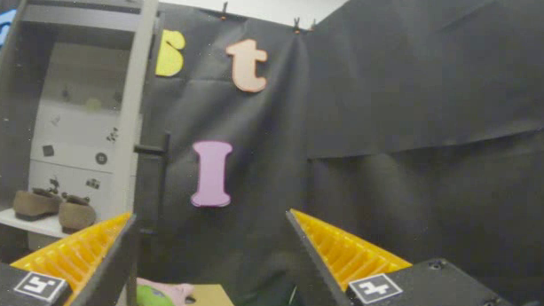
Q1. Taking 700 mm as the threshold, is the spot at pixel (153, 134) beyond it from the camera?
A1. yes

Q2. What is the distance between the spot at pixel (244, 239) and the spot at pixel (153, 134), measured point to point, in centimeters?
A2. approximately 64.5 cm

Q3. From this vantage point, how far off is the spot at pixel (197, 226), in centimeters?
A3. approximately 113.1 cm

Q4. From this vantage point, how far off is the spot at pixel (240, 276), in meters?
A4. approximately 1.207 m

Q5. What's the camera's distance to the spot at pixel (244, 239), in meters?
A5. approximately 1.204 m

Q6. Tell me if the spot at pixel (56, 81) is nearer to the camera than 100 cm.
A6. yes

